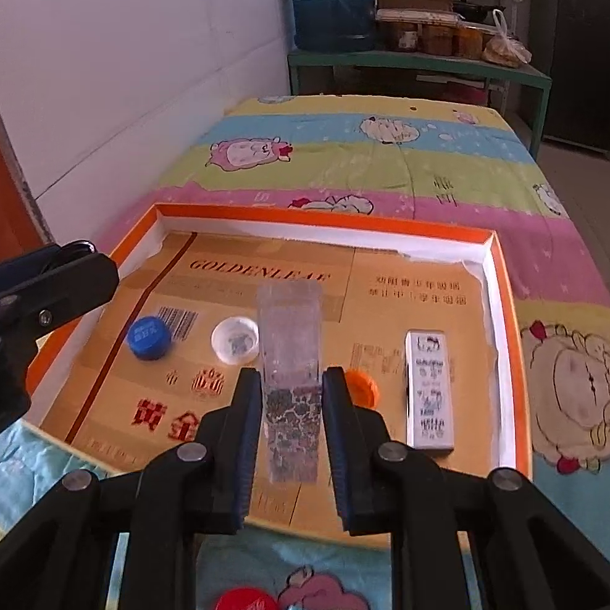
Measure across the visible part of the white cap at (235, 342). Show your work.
True size ≈ 3.2 cm
Endpoints: (235, 316), (235, 365)
Apparent size = 365 − 316 = 49 px
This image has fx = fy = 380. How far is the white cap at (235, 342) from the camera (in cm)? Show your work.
Distance = focal length × true size / apparent size = 380 × 3.2 / 49 = 24.8 cm
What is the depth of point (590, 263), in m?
0.279
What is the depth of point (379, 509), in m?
0.066
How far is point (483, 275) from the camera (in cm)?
27.2
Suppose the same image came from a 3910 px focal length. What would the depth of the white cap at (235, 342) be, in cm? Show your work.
Distance = focal length × true size / apparent size = 3910 × 3.2 / 49 = 255.3 cm
